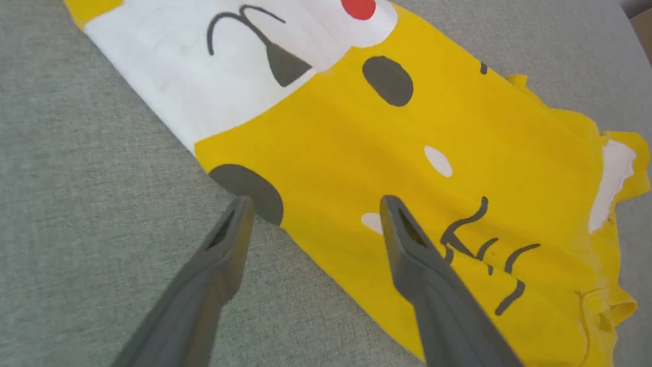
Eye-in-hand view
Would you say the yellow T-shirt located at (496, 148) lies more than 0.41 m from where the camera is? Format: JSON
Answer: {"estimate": false}
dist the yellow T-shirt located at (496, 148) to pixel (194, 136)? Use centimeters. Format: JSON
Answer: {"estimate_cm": 17.9}
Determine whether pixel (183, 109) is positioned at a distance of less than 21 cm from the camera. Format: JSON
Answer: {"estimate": true}
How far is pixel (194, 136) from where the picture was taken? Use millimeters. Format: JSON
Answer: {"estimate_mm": 139}
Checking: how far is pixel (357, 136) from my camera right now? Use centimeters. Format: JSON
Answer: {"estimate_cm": 16.4}
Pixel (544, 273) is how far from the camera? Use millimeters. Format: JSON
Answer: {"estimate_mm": 192}
